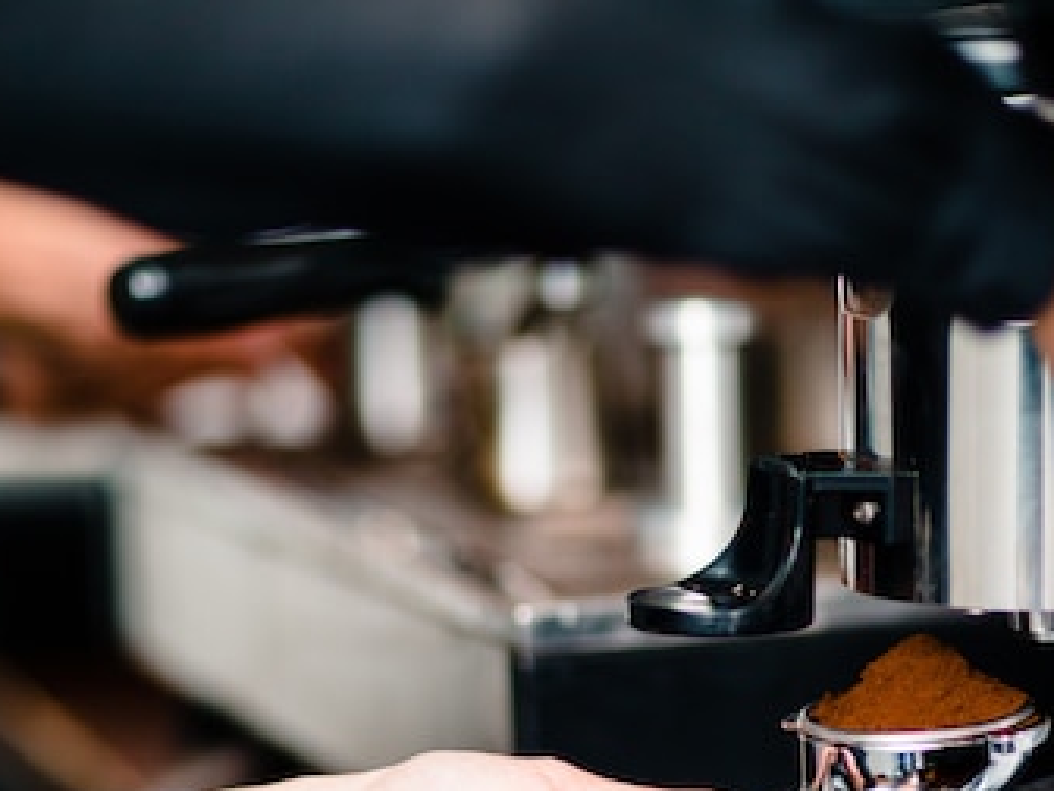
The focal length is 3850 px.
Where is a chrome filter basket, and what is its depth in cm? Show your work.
Pixel: (917, 764)
Endpoints: (804, 770), (1039, 745)
Apparent span = sqrt((1039 - 804)^2 + (770 - 745)^2) = 236 px
Actual span ≈ 6.5 cm
Distance from the camera = focal length * actual span / apparent span = 3850 * 6.5 / 236 = 106.0 cm
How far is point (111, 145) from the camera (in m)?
0.89
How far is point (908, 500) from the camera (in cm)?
103.9
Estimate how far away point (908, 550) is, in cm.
104.1
